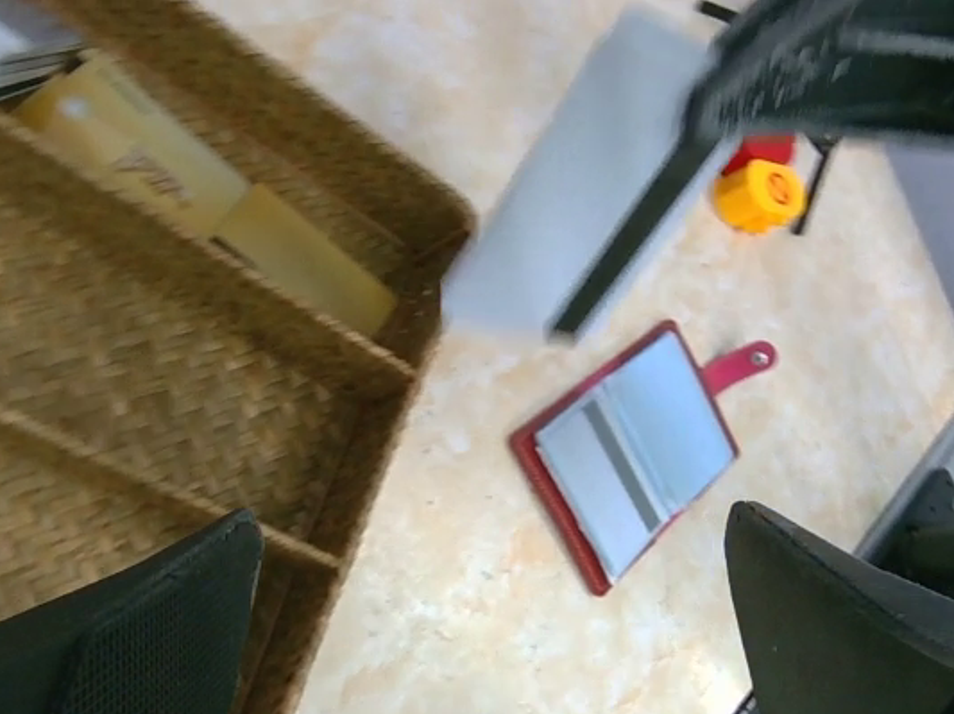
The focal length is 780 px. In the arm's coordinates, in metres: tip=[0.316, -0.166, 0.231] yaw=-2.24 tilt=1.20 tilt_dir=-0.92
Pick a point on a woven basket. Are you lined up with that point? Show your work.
Woven basket: pixel (29, 382)
Spot straight below the gripper: (222, 577)
Offset right in the picture ≈ -0.081 m
Offset up in the picture ≈ 0.070 m
Picture right, in the arm's axes = (cos(yaw), sin(yaw)) = (cos(-2.24), sin(-2.24)) = (-0.620, -0.784)
Picture up, in the arm's axes = (-sin(yaw), cos(yaw)) = (0.784, -0.620)
Move = offset right × picture right + offset up × picture up = -0.081 × (-0.620, -0.784) + 0.070 × (0.784, -0.620) = (0.105, 0.020) m
Goal = tip + move = (0.316, -0.166) + (0.105, 0.020) = (0.421, -0.146) m
Distance to move = √(0.105² + 0.020²) = 0.107 m
Lined up (within 0.02 m)? 0.107 ≥ 0.02, so no
